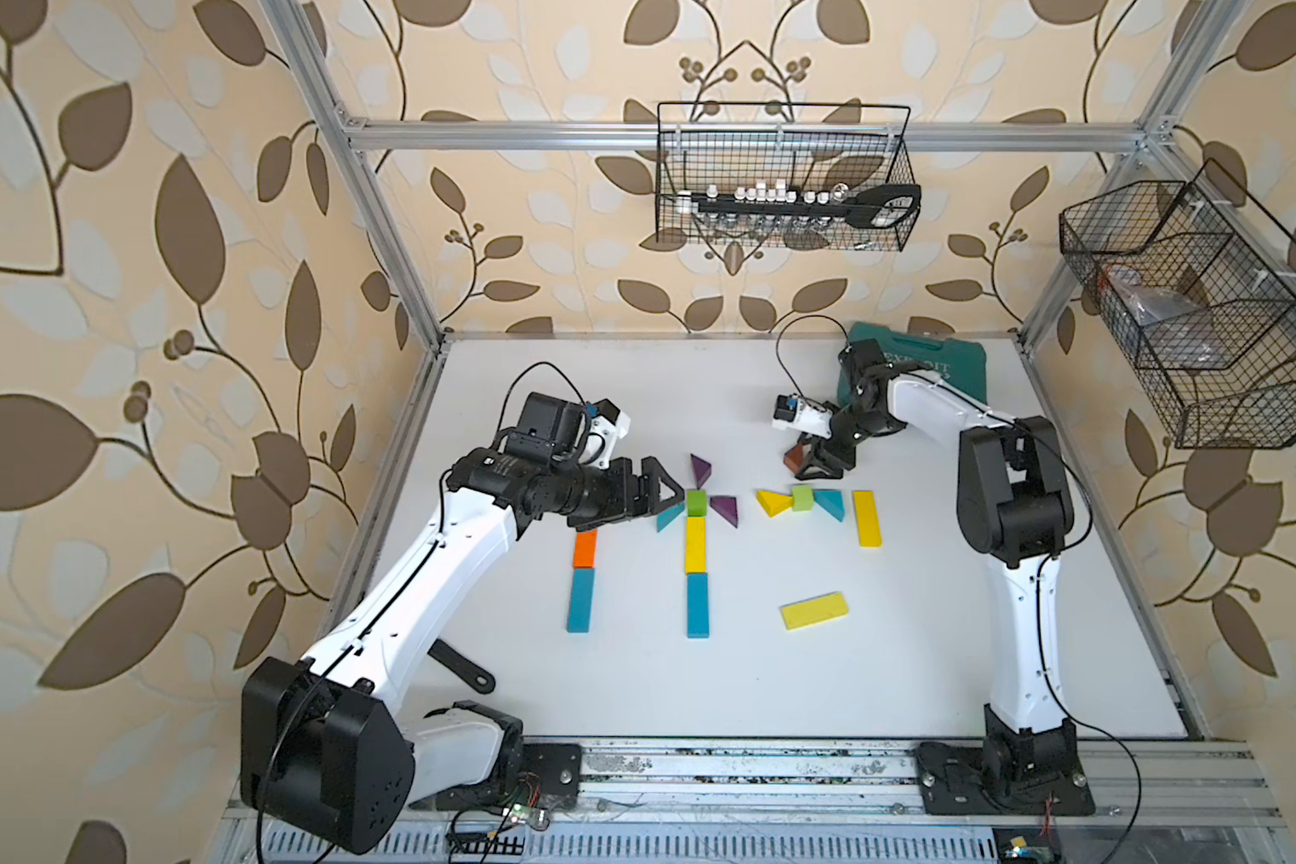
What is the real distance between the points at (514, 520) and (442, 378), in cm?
72.5
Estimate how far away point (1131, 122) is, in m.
0.930
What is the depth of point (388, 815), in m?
0.434
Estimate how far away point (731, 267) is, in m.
1.141
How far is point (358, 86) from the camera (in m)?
0.900
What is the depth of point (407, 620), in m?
0.452
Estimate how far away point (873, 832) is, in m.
0.722
